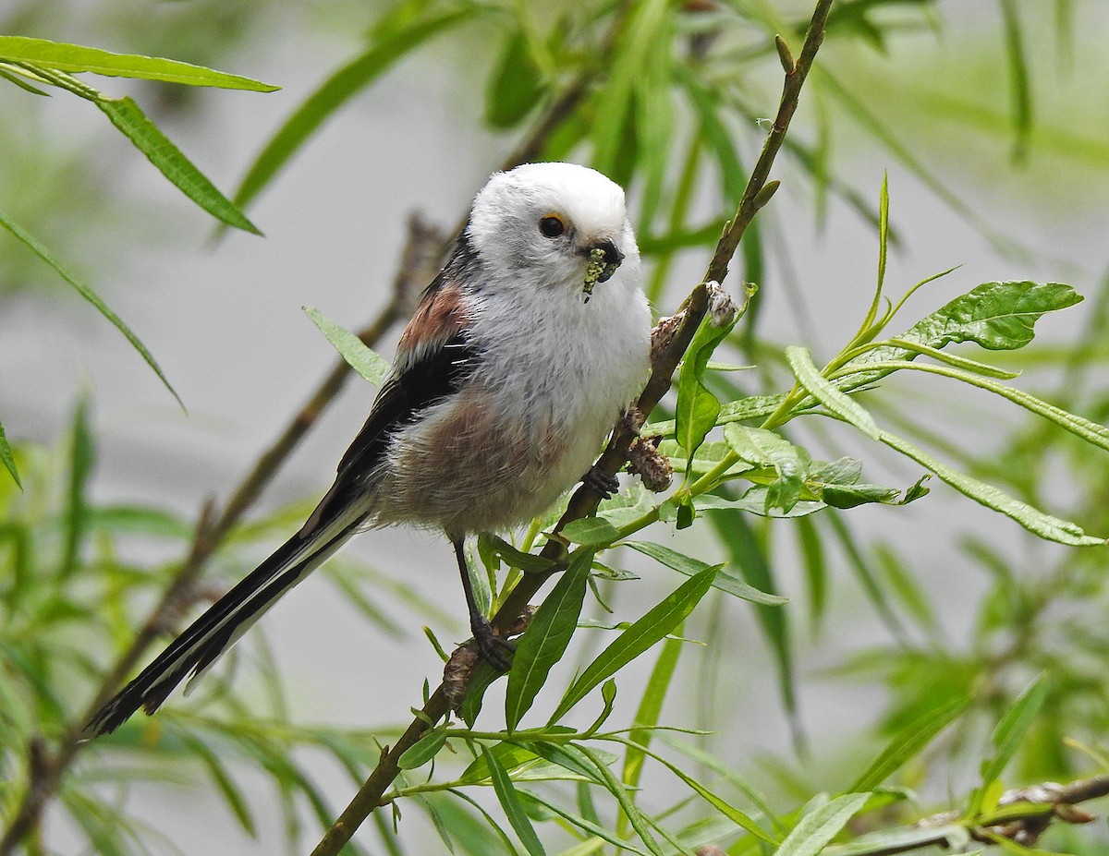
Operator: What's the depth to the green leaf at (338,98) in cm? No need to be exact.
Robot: 39 centimeters
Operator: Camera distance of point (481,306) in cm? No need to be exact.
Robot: 35 centimeters
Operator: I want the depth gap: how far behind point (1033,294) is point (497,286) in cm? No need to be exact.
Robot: 11 centimeters
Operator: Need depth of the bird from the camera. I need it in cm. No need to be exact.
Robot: 33 centimeters
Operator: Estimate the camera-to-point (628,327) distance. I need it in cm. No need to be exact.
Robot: 32 centimeters
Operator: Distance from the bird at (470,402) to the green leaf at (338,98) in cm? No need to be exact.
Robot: 9 centimeters
